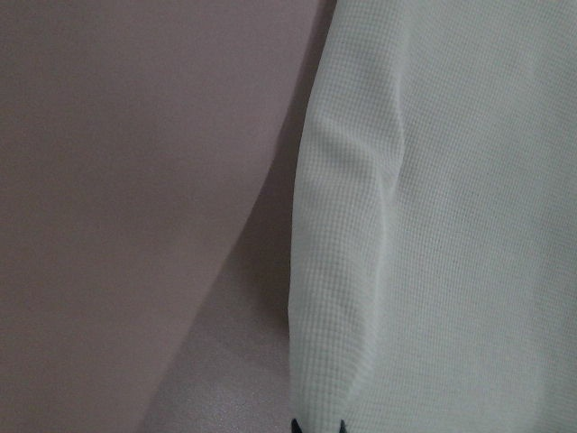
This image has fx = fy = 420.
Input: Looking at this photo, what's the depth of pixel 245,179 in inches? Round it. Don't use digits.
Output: Eight inches
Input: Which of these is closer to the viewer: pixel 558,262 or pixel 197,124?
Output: Pixel 197,124
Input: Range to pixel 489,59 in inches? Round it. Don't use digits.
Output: Nine inches
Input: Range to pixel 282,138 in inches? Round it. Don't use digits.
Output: Eight inches
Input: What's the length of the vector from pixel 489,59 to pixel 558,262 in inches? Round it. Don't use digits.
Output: Five inches
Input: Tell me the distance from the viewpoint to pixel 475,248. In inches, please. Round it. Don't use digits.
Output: Nine inches
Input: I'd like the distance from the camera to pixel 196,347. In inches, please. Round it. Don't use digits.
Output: Eight inches
